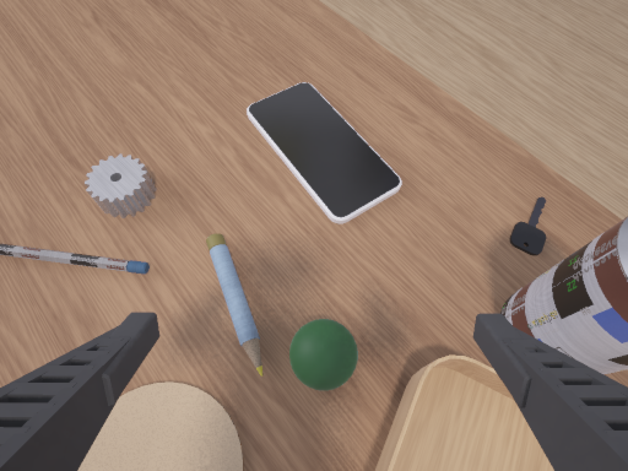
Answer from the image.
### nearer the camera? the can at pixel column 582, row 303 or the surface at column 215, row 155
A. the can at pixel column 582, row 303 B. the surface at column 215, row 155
A. the can at pixel column 582, row 303

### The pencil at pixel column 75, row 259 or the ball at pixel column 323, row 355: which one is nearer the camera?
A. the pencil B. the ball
B. the ball

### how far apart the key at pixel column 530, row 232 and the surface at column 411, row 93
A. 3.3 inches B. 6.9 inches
B. 6.9 inches

